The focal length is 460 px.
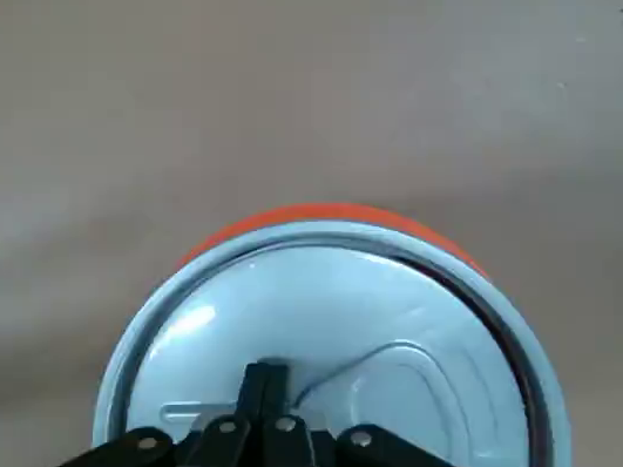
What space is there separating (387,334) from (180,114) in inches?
10.97

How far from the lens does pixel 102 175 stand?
366 millimetres

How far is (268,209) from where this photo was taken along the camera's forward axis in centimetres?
36.1

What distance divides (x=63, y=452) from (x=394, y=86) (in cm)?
40.3

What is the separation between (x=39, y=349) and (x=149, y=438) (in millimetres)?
333

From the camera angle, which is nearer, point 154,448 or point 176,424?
point 154,448

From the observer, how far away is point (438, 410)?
0.154m

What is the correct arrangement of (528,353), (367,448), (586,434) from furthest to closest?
(586,434) → (528,353) → (367,448)

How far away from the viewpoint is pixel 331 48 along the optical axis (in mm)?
356

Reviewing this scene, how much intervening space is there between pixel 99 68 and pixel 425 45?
26.4 cm

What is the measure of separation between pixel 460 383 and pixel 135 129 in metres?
0.316

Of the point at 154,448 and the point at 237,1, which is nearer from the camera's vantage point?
the point at 154,448

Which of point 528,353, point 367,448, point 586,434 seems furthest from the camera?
point 586,434

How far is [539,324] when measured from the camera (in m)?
0.356

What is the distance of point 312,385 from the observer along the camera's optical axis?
6.14 inches

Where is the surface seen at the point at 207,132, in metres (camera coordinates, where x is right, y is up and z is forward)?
(-0.084, 0.082, 0.362)

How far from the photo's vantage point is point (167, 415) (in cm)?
15.8

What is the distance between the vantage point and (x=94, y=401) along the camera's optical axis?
370 millimetres

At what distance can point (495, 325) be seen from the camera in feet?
0.502

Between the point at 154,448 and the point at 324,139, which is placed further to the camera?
the point at 324,139

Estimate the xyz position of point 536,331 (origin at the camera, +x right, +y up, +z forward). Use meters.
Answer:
(0.173, -0.075, 0.356)

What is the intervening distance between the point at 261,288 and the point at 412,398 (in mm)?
63

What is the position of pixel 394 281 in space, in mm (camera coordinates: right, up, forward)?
(28, -16, 155)
